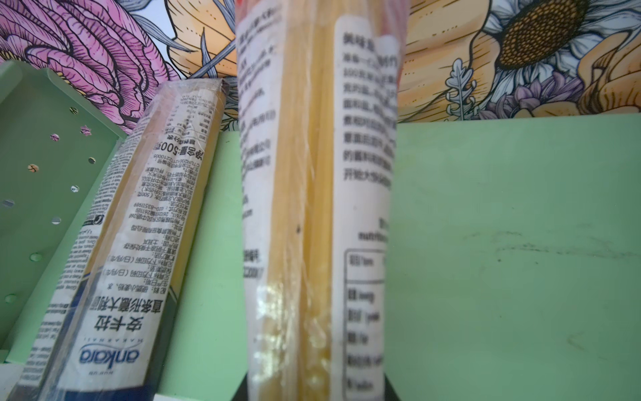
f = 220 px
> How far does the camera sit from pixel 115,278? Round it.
5 in
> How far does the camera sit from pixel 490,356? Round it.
5 in
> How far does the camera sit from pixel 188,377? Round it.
5 in
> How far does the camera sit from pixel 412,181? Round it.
6 in
